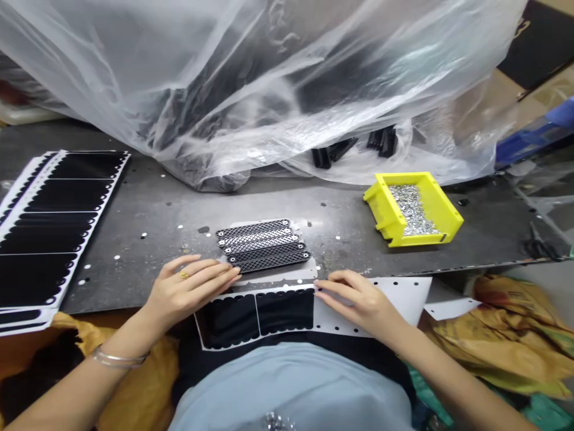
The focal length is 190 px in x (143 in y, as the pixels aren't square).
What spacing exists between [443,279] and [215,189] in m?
0.774

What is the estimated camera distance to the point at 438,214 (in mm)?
376

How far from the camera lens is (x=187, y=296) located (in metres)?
0.226

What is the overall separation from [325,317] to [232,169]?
403 millimetres

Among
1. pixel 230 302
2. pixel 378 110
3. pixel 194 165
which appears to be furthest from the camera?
pixel 230 302

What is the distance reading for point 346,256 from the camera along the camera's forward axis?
0.363m

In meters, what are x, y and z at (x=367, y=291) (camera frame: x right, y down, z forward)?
(0.111, 0.139, 0.270)

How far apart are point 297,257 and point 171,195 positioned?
0.314 metres

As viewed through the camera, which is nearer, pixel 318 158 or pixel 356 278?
pixel 356 278

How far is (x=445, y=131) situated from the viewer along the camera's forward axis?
512 mm

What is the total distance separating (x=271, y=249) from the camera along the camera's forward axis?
0.320 m

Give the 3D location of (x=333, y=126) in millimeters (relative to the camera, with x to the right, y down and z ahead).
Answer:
(79, -206, 340)

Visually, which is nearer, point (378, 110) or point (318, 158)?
point (378, 110)

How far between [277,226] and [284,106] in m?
0.311

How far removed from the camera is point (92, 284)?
29.5cm

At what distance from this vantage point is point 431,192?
382mm

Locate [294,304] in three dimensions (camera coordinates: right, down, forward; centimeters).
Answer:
(1.7, 29.6, 48.1)

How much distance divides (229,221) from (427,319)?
2.569 feet

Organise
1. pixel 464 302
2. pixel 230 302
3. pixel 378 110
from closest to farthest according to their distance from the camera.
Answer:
pixel 378 110 < pixel 230 302 < pixel 464 302

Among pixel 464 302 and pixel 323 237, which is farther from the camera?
pixel 464 302

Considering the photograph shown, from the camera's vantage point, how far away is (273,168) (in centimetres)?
44.7

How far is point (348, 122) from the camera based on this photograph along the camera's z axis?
33.5 cm

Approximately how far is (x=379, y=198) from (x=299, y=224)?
0.558 ft
